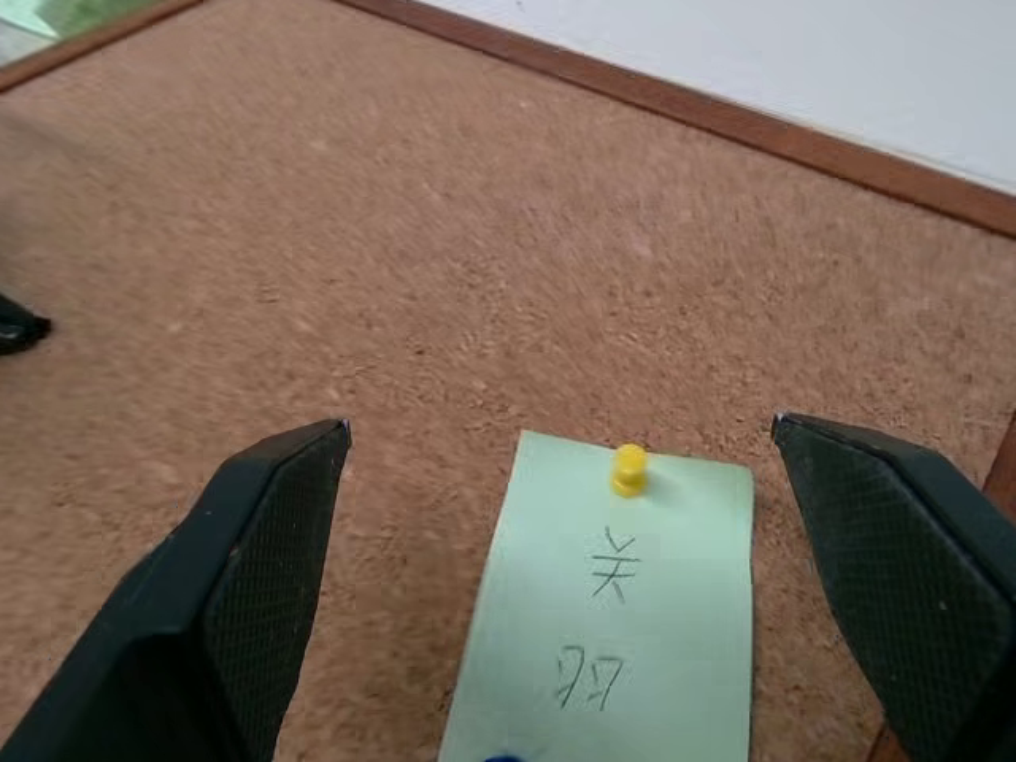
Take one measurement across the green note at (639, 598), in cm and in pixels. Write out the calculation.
True span ≈ 5.2 cm
Edges: (478, 596), (751, 601)
Span in pixels = sqrt((751 - 478)^2 + (601 - 596)^2) = 273 px
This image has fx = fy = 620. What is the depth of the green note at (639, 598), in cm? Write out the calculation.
Distance = focal length * true span / span in pixels = 620 * 5.2 / 273 = 11.8 cm
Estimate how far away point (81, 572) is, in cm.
12.9
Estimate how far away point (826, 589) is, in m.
0.09
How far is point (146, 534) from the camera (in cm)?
13.4
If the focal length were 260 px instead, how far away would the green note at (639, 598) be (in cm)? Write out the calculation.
Distance = focal length * true span / span in pixels = 260 * 5.2 / 273 = 5.0 cm
